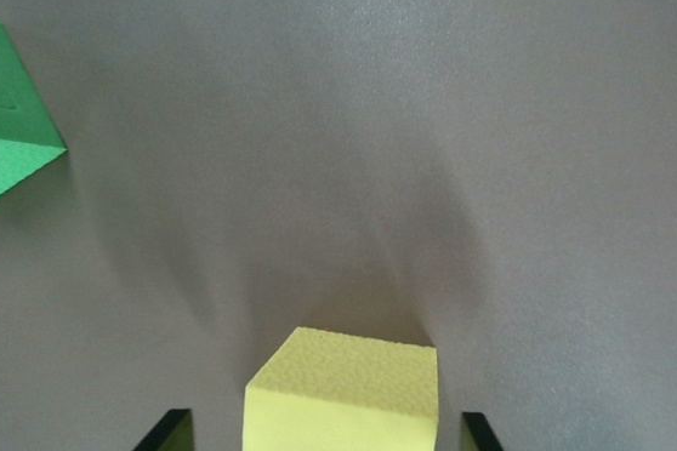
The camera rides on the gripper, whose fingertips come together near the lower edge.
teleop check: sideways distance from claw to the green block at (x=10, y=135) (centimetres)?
left by 12.3
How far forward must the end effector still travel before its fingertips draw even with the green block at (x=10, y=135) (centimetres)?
2.5
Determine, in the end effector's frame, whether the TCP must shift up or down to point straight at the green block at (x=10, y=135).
up
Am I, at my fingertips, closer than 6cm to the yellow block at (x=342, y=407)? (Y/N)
Y.
